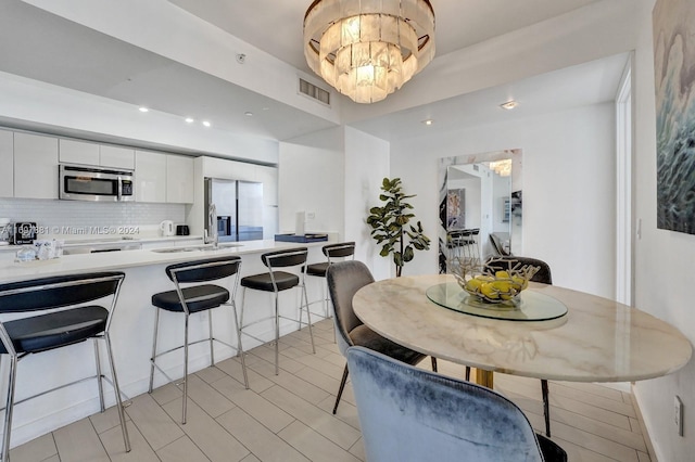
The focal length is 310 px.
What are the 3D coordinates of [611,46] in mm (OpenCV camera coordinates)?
(1805, -1264, 2115)

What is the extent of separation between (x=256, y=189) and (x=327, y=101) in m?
2.43

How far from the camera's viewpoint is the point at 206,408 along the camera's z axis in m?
1.99

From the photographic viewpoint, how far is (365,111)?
11.3 ft

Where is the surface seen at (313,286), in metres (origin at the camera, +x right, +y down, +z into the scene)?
(-0.40, 0.65, 3.61)

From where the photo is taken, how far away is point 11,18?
5.72ft

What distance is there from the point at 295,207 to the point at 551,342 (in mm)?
3516

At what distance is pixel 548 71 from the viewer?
235cm

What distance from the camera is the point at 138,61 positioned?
216 centimetres

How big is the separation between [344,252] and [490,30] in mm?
2246

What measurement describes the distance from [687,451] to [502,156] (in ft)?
9.98

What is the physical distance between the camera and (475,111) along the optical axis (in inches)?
126

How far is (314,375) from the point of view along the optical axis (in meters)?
2.39

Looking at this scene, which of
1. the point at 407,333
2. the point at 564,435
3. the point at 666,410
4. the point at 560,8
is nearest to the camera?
the point at 407,333

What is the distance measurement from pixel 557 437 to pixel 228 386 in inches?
82.2

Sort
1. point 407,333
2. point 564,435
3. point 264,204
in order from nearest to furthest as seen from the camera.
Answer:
point 407,333, point 564,435, point 264,204

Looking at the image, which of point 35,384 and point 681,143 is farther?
point 35,384

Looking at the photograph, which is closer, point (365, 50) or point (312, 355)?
point (365, 50)

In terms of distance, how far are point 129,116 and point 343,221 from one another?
121 inches

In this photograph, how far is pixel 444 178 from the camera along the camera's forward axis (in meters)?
4.12

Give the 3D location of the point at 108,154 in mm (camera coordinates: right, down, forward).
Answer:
(-3148, -1006, 4074)

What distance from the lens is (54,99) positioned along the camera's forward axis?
11.4ft

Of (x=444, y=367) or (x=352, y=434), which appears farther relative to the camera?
(x=444, y=367)
